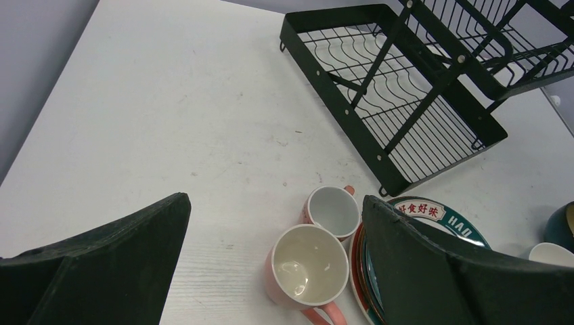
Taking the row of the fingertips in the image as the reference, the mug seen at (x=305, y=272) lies below it.
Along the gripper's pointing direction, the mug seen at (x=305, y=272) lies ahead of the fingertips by 2.2 inches.
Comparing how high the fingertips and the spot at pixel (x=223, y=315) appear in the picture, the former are higher.
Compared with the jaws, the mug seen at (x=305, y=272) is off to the right.
